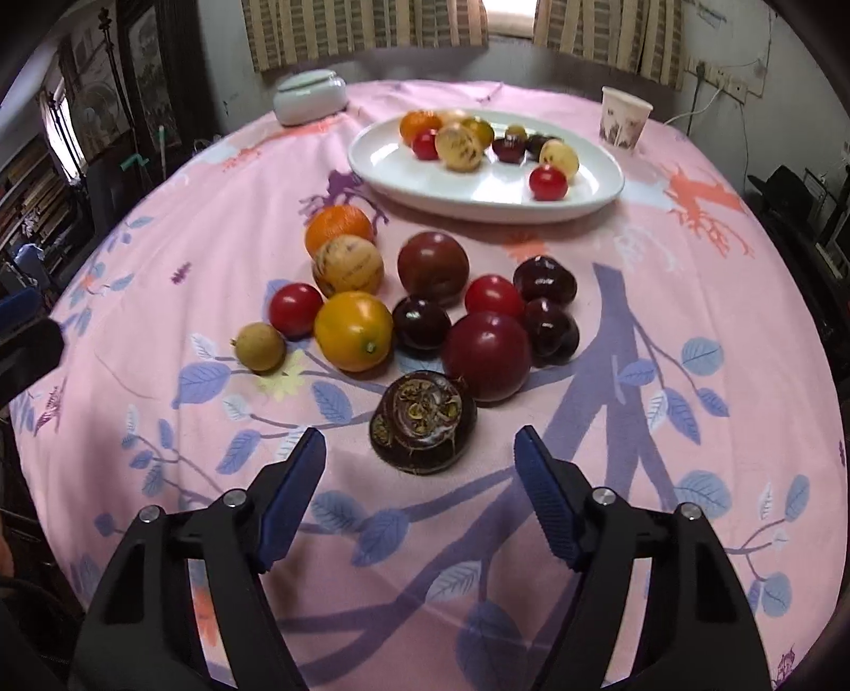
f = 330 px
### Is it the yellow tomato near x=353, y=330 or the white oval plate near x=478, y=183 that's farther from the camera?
The white oval plate.

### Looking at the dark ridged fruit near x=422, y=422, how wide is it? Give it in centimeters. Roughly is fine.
Somewhere near 4 cm.

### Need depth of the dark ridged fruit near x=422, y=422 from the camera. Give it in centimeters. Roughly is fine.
Approximately 12 cm.

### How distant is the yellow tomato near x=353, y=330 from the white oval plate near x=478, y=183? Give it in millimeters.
Best guess: 194 mm.

